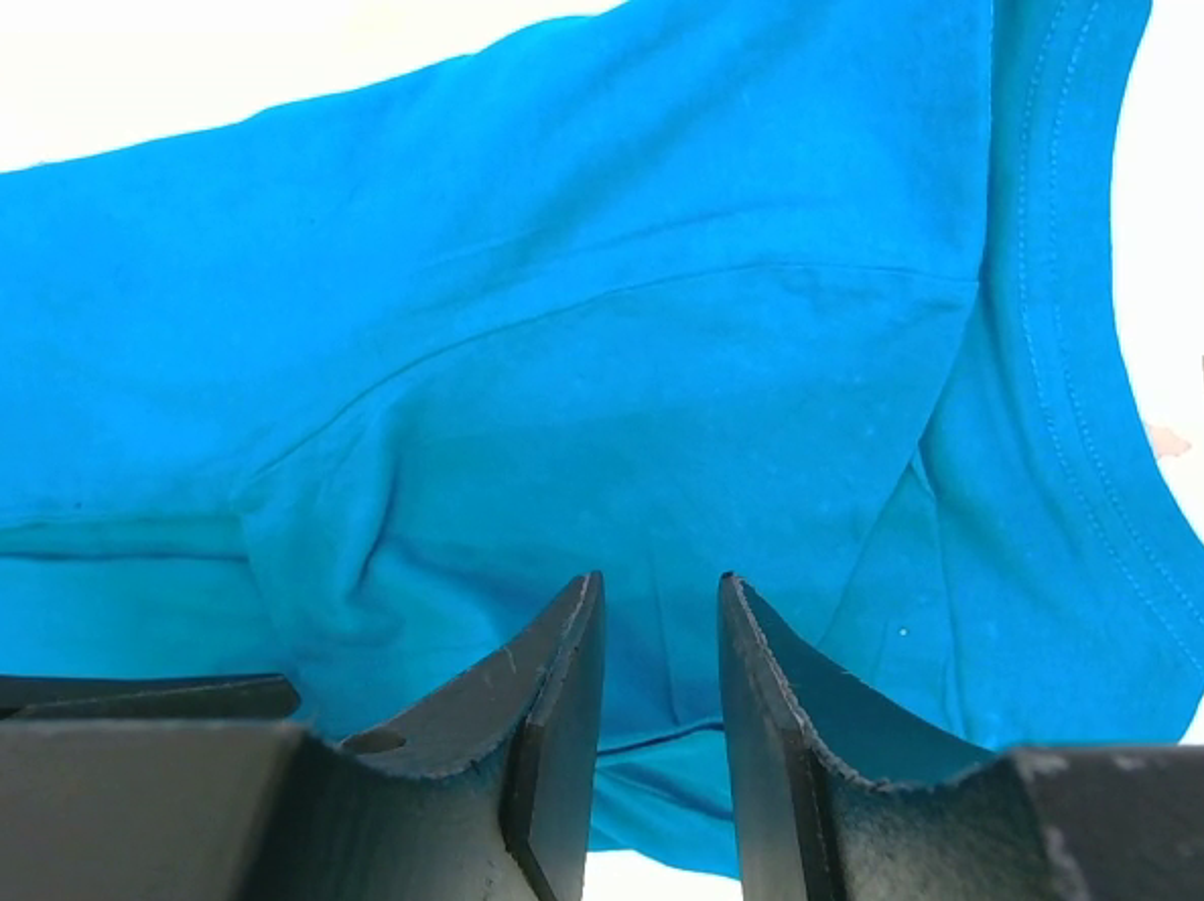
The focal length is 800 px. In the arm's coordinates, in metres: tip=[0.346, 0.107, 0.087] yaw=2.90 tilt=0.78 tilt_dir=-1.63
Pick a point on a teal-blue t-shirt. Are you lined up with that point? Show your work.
Teal-blue t-shirt: at (664, 295)
Where the gripper would land if it went straight down: (708, 537)
Error right in the picture ≈ -0.011 m
Error up in the picture ≈ 0.064 m
Picture right, in the arm's axes = (cos(yaw), sin(yaw)) = (cos(2.90), sin(2.90)) = (-0.971, 0.239)
Picture up, in the arm's axes = (-sin(yaw), cos(yaw)) = (-0.239, -0.971)
Move = error right · picture right + error up · picture up = -0.011 · (-0.971, 0.239) + 0.064 · (-0.239, -0.971) = (-0.005, -0.065) m
New position = tip + move = (0.346, 0.107) + (-0.005, -0.065) = (0.341, 0.042) m
Length of the move = √((-0.005)² + (-0.065)²) = 0.065 m
Lined up (within 0.02 m)? 0.065 ≥ 0.02, so no
